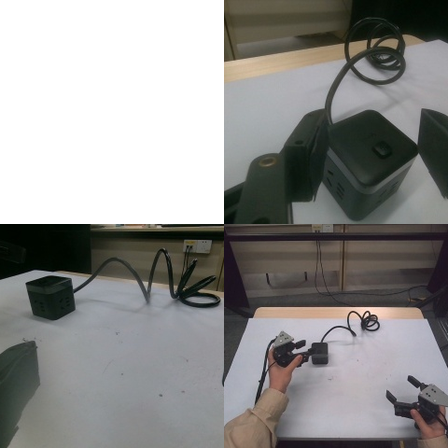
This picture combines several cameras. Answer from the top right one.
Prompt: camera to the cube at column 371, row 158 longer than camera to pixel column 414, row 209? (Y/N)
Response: N

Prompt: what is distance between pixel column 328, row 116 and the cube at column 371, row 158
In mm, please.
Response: 86

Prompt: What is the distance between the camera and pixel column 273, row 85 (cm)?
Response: 29.1

